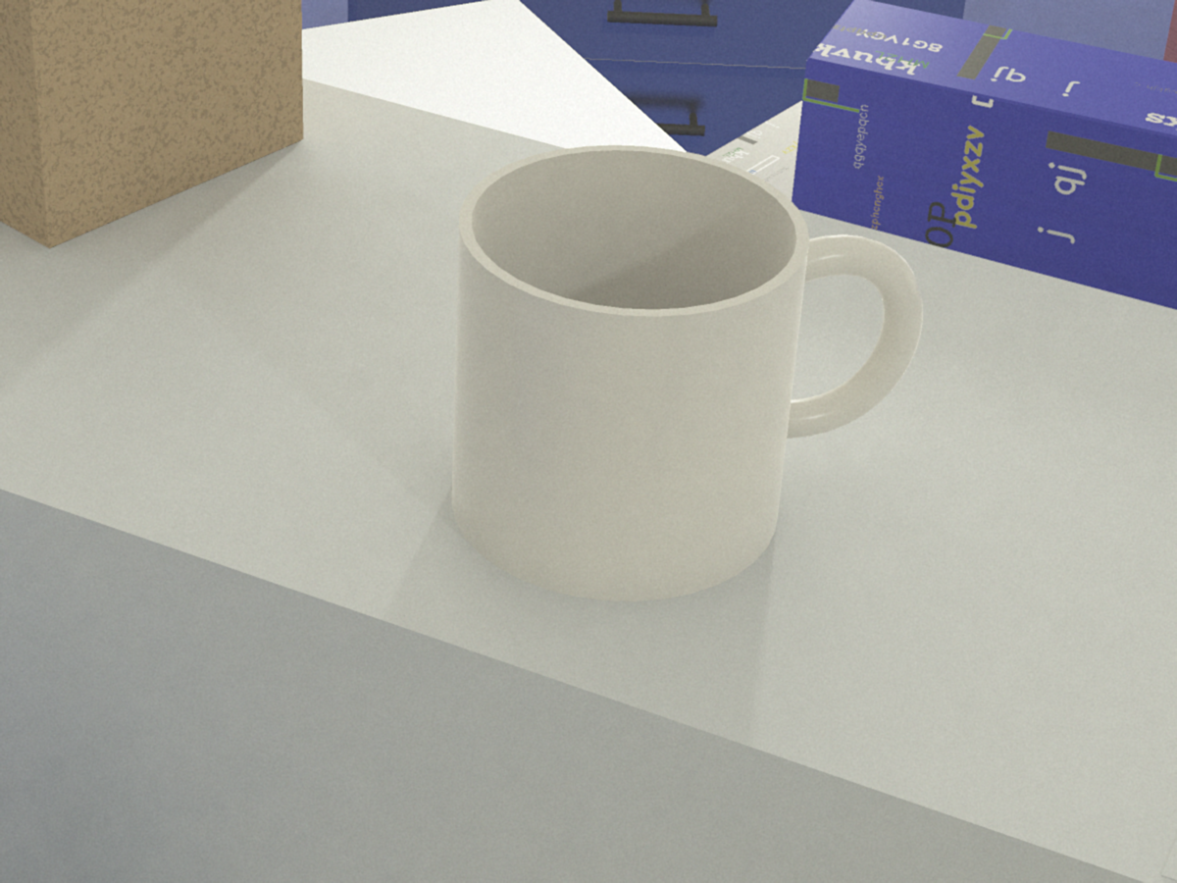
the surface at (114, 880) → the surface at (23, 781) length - 37 mm.
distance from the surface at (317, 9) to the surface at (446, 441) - 2828 mm.
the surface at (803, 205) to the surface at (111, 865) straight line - 324 mm.
